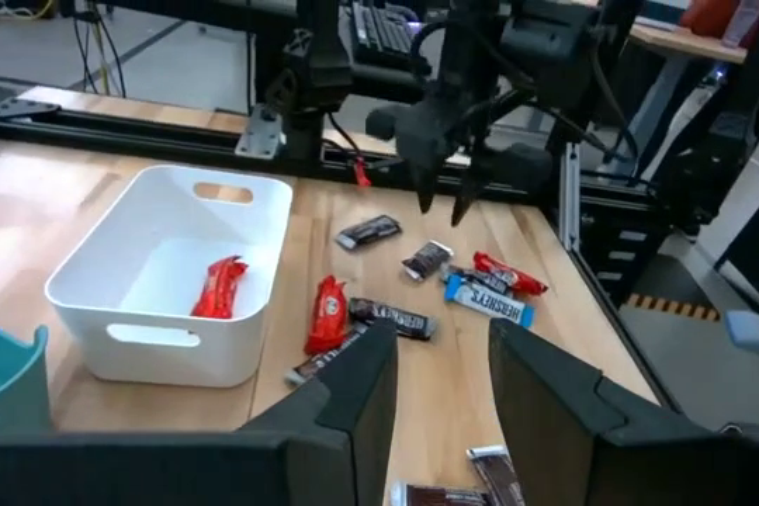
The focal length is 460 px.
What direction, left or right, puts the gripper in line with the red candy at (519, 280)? right
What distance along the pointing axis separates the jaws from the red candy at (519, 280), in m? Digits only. 0.361
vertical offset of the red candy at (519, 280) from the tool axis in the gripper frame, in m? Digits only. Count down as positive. 0.137
